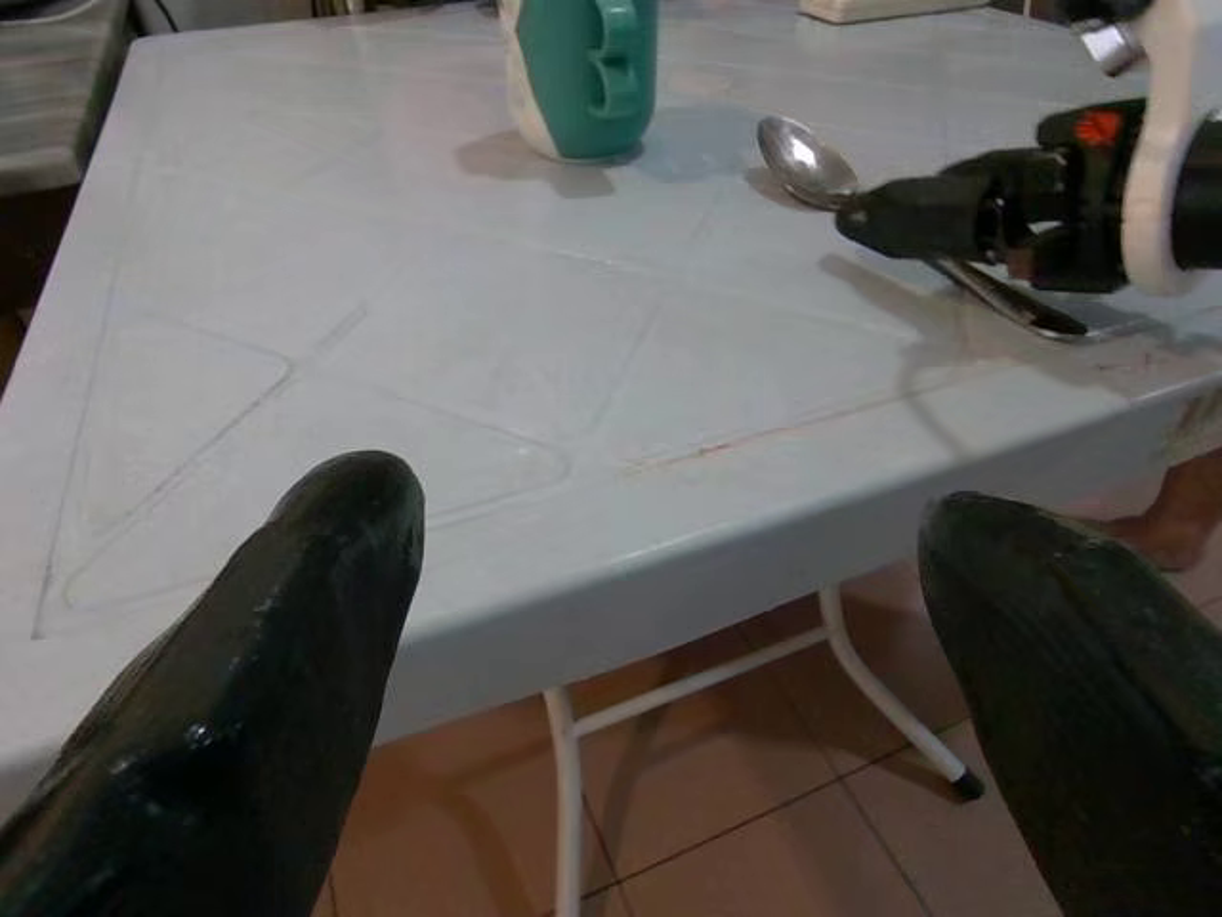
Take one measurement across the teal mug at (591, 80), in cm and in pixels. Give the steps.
True size ≈ 7.2 cm
Opposite edges: (508, 80), (655, 80)
Size in pixels = 655 - 508 = 147 px
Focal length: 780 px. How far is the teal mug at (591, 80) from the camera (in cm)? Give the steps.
Distance = focal length * true size / size in pixels = 780 * 7.2 / 147 = 38.2 cm
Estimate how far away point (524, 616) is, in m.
0.19
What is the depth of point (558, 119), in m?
0.38
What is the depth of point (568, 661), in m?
0.20
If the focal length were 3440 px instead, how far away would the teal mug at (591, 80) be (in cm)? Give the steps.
Distance = focal length * true size / size in pixels = 3440 * 7.2 / 147 = 168.5 cm
